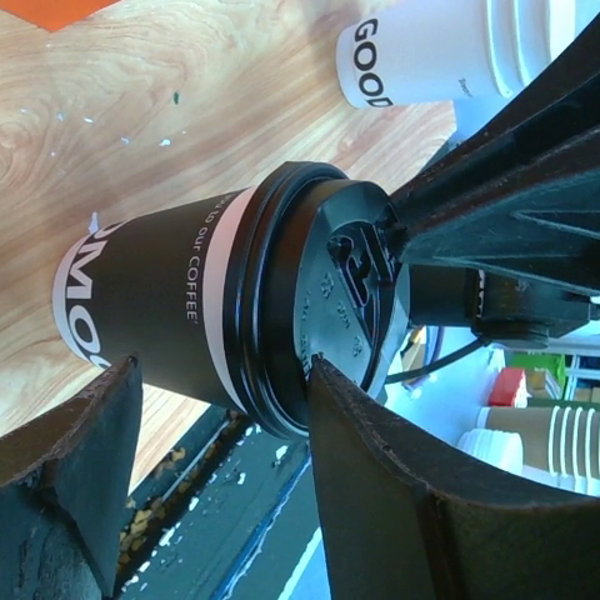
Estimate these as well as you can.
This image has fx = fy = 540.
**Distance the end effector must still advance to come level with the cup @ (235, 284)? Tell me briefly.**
Still 15 mm.

